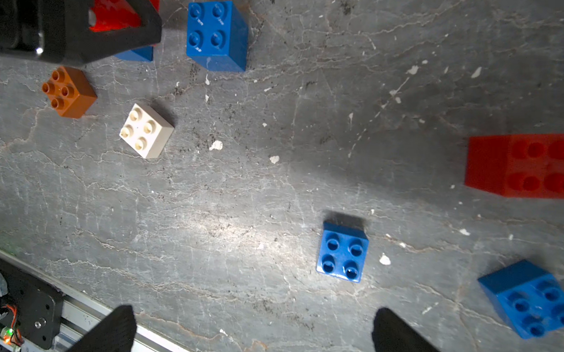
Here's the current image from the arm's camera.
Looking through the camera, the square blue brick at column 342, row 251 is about 181 mm away.
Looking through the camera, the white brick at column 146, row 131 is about 193 mm away.
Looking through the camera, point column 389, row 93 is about 184 mm away.
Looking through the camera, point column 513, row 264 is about 183 mm away.
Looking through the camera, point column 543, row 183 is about 143 mm away.
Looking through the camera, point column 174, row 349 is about 235 mm away.
